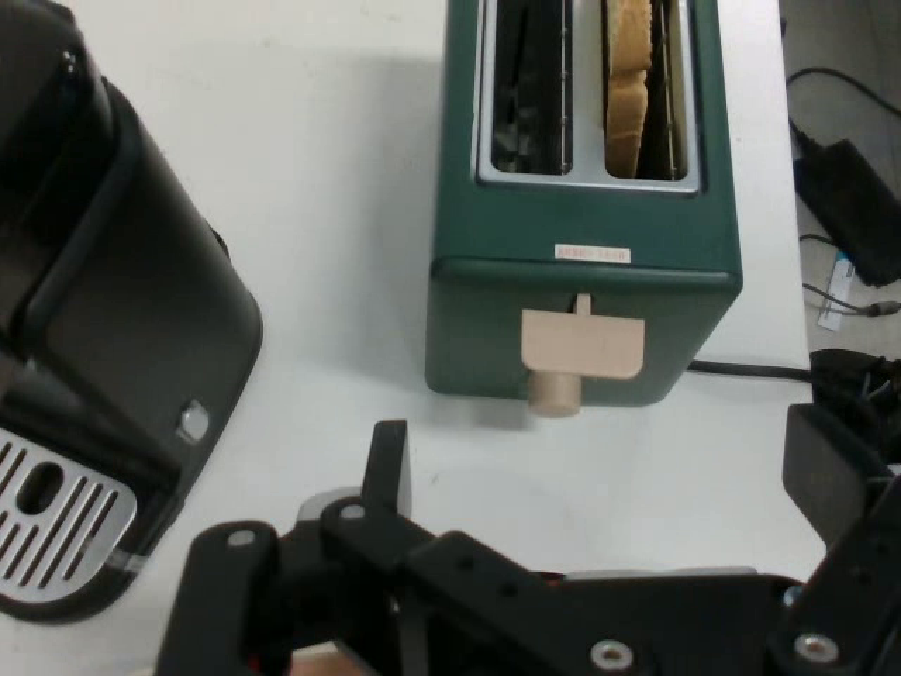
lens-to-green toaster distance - 33.7 centimeters.
